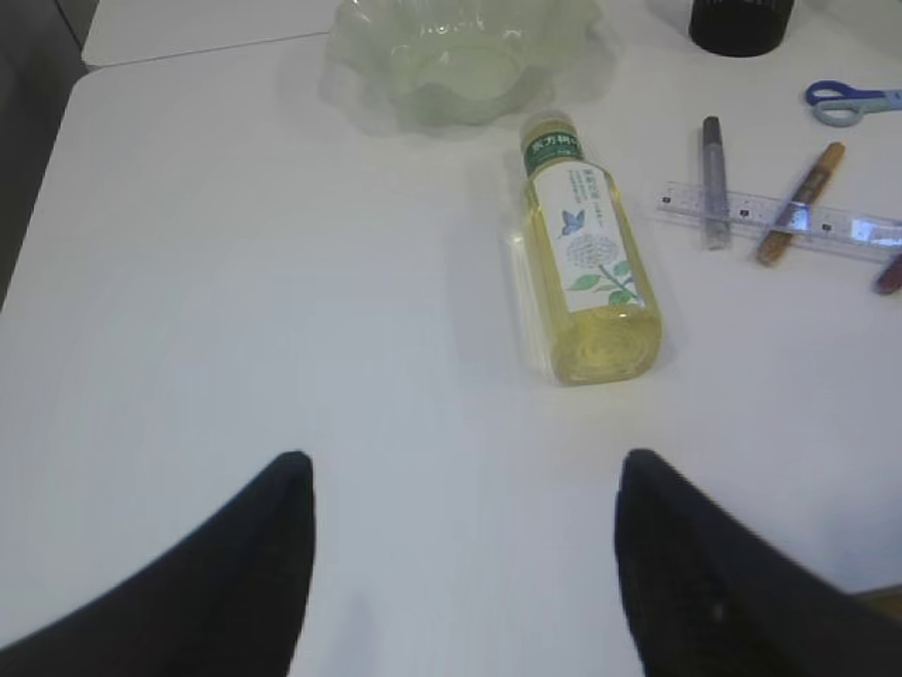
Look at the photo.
**Question:** Identify whether the bottle at [581, 270] is left or right of the gripper in the image.
**Answer:** Right.

**Question:** With 50 cm more along my pointing direction, would I still be short of the bottle at [581, 270]? True or false?
**Answer:** False.

